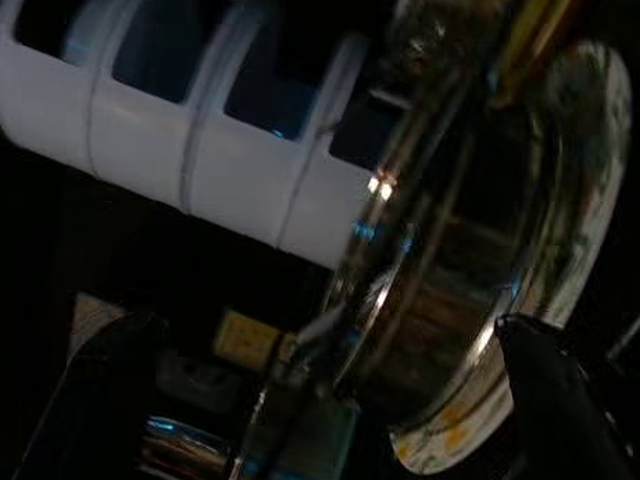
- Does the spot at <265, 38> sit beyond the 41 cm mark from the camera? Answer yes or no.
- Yes.
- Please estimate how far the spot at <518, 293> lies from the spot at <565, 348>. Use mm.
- 100 mm.
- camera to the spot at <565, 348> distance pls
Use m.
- 0.087 m.
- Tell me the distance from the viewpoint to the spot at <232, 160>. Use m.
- 0.522 m.
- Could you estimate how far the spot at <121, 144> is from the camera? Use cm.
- 52.0 cm.
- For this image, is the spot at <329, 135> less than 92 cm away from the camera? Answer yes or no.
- Yes.
